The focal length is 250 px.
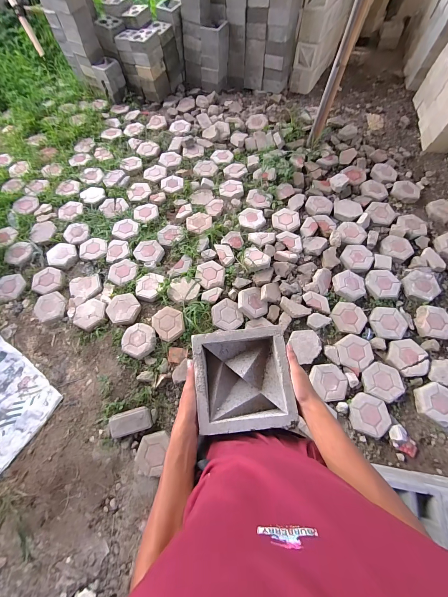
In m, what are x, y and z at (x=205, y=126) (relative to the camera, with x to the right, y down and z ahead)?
(-0.191, -1.715, 2.362)

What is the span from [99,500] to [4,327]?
1.18m

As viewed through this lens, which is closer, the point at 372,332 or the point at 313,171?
the point at 372,332

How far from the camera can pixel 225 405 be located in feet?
1.76

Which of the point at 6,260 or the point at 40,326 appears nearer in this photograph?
the point at 40,326

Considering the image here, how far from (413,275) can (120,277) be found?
1.98 meters

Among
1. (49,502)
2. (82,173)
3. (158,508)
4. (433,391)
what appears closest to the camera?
(158,508)

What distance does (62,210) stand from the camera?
1930 millimetres

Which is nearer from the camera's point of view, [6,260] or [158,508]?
[158,508]

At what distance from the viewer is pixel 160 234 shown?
1857 millimetres

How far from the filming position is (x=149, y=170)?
212.3 cm

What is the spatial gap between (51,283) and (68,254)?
25.7 cm

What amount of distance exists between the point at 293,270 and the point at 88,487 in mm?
1709

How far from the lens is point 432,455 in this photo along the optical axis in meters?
1.40

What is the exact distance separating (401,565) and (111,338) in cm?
155.2

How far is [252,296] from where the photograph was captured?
1645 mm

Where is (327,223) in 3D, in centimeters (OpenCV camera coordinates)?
(77.2, -57.1, 186.6)

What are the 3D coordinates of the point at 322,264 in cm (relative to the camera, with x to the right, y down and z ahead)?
(70.4, -25.7, 180.3)

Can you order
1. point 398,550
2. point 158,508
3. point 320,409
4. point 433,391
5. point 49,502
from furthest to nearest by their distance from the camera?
1. point 433,391
2. point 49,502
3. point 320,409
4. point 158,508
5. point 398,550

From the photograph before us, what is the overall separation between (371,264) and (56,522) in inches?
91.27

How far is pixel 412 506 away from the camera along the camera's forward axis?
3.043 feet

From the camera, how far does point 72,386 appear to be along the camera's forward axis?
4.633ft

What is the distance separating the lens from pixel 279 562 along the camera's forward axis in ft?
0.63
